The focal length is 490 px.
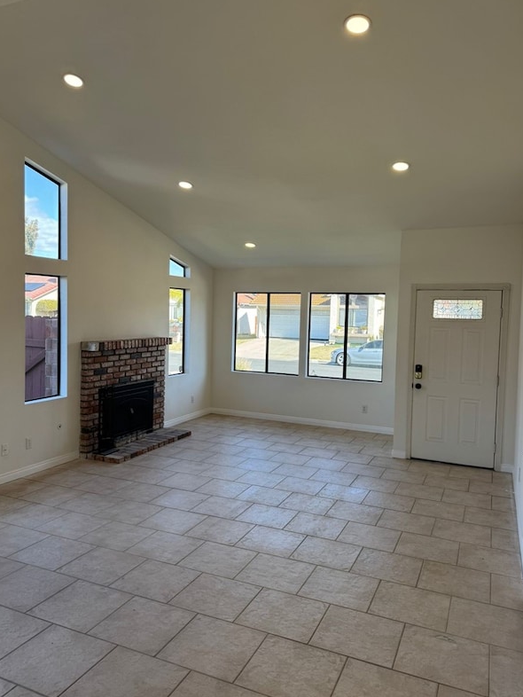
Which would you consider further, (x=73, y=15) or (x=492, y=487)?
(x=492, y=487)

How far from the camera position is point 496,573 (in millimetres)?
3233

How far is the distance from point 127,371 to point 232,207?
7.64 ft

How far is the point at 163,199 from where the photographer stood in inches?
222

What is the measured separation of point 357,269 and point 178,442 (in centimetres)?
341

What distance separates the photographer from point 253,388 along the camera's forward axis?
7.87 metres

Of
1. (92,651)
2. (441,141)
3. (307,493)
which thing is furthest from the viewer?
(307,493)

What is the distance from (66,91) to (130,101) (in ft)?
1.69

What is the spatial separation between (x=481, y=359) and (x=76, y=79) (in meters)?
4.67

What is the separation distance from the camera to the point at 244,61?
315 centimetres

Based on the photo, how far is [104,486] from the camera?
4.68 meters

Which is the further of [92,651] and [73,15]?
[73,15]

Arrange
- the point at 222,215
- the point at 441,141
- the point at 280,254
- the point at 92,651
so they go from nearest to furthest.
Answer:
the point at 92,651 < the point at 441,141 < the point at 222,215 < the point at 280,254

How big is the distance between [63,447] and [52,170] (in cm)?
289

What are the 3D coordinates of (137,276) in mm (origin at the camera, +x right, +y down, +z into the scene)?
(-1571, -920, 6247)

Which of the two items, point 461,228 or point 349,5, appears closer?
point 349,5

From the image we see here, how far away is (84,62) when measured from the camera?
3.42m

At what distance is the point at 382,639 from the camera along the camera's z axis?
2.55 metres

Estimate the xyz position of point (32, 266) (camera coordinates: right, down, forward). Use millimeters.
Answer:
(-2248, -806, 4816)

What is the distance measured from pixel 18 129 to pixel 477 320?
5.00 metres

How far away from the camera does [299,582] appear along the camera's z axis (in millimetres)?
3071

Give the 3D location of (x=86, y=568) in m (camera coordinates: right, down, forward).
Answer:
(-1.11, 1.40, 3.17)

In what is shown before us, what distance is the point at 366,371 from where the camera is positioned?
7.09 meters
